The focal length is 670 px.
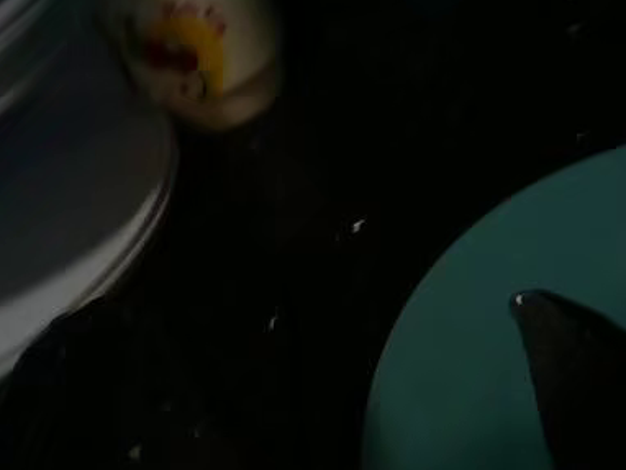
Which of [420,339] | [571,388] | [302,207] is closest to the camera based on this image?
[571,388]

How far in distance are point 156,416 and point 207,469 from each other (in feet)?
0.105

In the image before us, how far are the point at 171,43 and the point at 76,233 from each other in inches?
3.95

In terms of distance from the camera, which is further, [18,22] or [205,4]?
[205,4]

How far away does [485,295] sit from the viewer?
20.6cm

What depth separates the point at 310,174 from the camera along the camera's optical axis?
11.96 inches

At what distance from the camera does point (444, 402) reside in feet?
0.607

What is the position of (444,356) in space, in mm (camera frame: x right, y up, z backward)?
(38, -35, -194)

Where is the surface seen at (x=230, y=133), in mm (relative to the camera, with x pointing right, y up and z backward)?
(-44, 54, -347)

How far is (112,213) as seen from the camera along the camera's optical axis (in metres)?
0.293

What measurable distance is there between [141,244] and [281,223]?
0.198 feet

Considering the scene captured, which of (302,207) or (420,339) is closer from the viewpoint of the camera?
(420,339)

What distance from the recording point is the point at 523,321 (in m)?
0.107

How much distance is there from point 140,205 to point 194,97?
72 millimetres

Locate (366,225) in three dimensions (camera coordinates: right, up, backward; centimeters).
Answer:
(2.1, 0.4, -26.8)

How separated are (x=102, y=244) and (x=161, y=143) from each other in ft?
0.220

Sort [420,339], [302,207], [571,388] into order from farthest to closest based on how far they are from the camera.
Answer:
1. [302,207]
2. [420,339]
3. [571,388]

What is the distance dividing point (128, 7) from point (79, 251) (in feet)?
0.386

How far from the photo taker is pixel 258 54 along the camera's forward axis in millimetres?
331

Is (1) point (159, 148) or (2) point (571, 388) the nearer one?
(2) point (571, 388)

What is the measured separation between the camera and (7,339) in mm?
258

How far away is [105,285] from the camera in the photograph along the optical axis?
0.270 metres

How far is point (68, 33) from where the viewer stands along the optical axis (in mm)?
247
